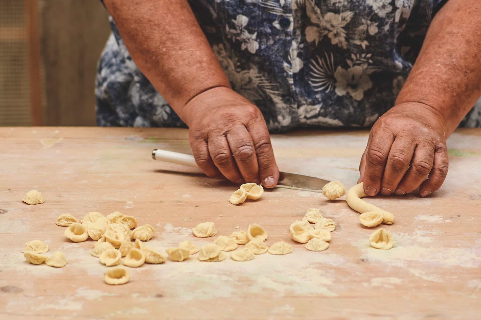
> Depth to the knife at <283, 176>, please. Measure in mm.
About 840 mm
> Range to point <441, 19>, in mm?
About 906 mm
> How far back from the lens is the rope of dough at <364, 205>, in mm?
About 752 mm
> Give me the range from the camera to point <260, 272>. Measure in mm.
About 645 mm
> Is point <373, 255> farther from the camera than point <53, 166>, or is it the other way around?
Point <53, 166>
